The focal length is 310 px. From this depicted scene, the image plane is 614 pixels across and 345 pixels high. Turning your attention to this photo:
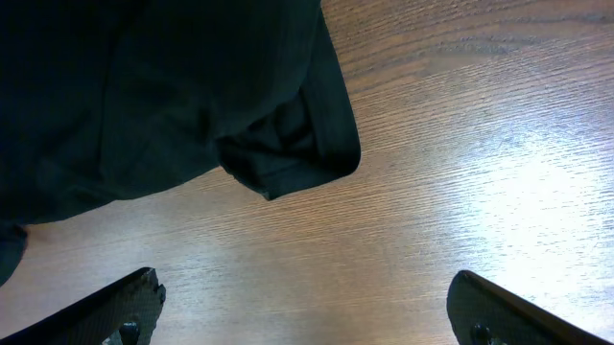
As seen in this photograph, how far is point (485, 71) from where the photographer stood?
0.184m

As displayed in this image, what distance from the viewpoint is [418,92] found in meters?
0.194

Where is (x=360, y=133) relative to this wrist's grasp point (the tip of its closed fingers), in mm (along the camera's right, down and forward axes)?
(38, -60, 116)

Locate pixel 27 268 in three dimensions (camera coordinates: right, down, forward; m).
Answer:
(-0.287, 0.101, 0.319)

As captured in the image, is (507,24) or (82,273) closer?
(507,24)

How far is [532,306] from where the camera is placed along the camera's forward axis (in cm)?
6.9

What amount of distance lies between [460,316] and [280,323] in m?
0.245

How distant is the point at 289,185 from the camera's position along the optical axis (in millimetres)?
220

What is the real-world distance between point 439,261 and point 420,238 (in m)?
0.027

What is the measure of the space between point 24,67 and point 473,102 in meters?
0.308

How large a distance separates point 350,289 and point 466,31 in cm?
21.1

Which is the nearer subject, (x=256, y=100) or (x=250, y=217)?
(x=256, y=100)

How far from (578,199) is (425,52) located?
146mm

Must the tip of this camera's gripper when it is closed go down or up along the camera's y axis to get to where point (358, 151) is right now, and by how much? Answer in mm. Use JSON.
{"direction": "up", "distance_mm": 48}

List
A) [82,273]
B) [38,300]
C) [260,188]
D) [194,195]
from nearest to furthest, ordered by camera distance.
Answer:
[260,188]
[194,195]
[82,273]
[38,300]

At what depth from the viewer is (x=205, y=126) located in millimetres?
210

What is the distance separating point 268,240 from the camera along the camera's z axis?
259 mm

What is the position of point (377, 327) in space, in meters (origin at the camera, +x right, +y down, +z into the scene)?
(0.067, 0.142, 0.282)

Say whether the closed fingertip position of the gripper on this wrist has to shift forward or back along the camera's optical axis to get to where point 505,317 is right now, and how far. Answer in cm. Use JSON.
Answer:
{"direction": "back", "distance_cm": 2.5}

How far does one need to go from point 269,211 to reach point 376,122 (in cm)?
10.7

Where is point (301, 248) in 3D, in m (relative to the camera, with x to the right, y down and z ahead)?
(-0.002, 0.064, 0.258)

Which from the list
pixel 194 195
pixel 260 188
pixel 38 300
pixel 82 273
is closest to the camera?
pixel 260 188

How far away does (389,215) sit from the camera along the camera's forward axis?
0.233m

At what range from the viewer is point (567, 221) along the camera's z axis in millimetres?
215

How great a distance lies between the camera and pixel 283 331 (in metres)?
0.303

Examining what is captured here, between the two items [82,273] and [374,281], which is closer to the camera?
[374,281]

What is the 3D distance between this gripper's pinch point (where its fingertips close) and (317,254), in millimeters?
167
